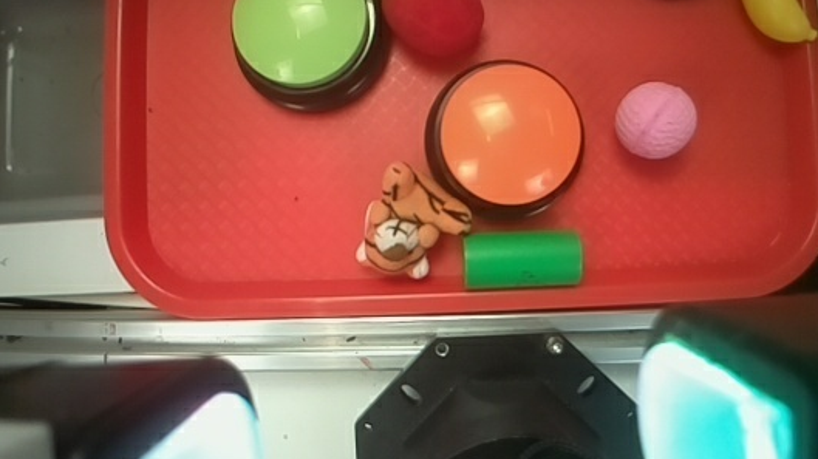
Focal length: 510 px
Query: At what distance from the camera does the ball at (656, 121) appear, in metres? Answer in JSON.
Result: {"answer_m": 0.254}
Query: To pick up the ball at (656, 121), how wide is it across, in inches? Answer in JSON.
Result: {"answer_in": 1.6}
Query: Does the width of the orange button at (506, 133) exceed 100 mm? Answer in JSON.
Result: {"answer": false}
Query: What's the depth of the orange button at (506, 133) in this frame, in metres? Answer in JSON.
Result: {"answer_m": 0.258}
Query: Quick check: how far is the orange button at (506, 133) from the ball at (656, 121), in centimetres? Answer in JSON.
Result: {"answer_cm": 7.6}
